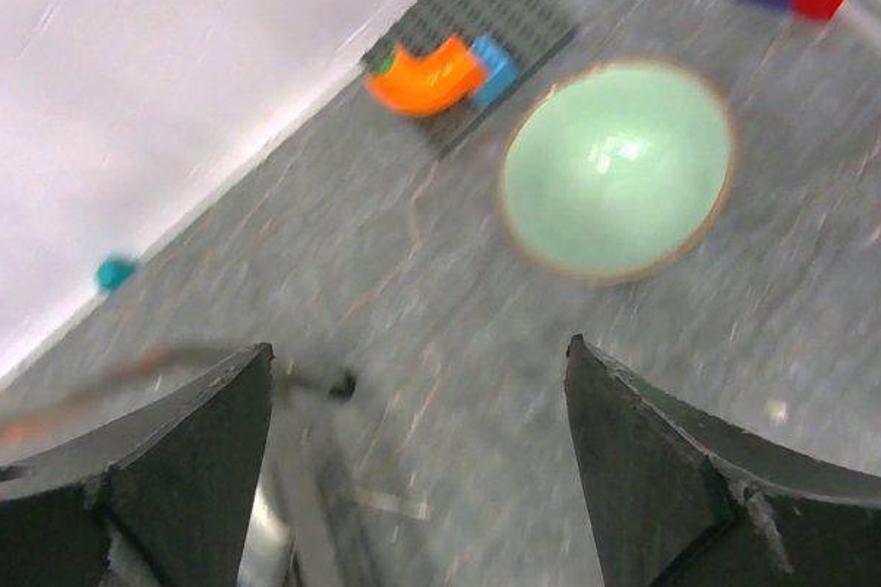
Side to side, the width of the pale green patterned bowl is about 0.119 m.
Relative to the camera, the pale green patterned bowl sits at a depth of 0.345 m.
